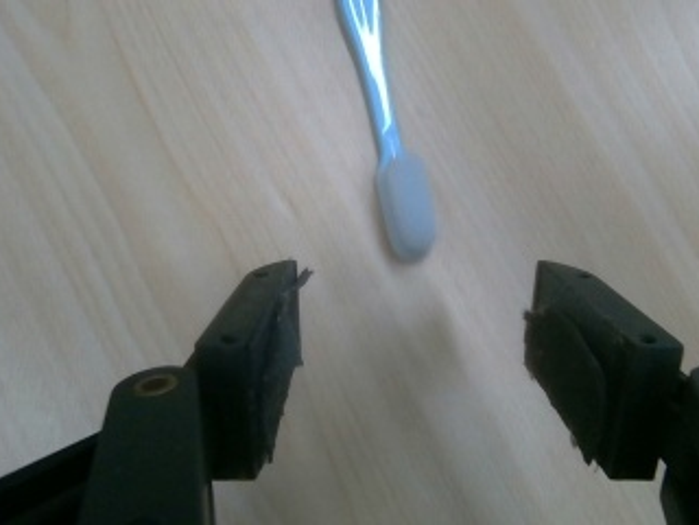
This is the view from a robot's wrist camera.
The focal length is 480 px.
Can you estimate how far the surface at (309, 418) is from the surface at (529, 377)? 66 mm
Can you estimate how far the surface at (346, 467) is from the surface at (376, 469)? 9 mm
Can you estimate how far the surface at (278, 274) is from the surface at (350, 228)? 50 mm
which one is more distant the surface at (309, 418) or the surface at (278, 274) the surface at (309, 418)
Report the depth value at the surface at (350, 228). 140 mm
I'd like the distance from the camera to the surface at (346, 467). 131 mm
